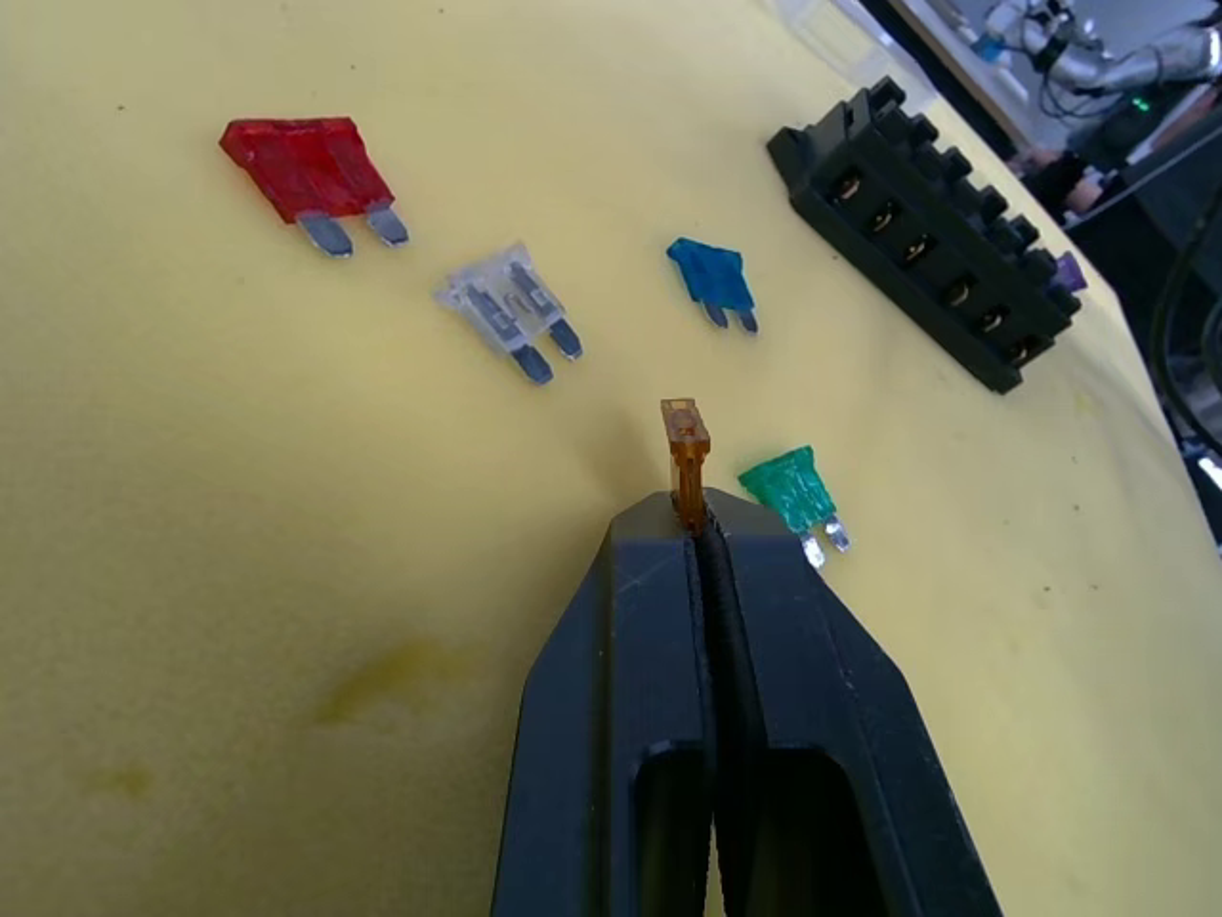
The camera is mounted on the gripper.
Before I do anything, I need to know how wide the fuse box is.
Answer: 0.040 m
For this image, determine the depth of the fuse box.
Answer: 0.225 m
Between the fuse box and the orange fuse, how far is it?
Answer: 0.161 m
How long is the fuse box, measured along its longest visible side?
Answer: 0.103 m
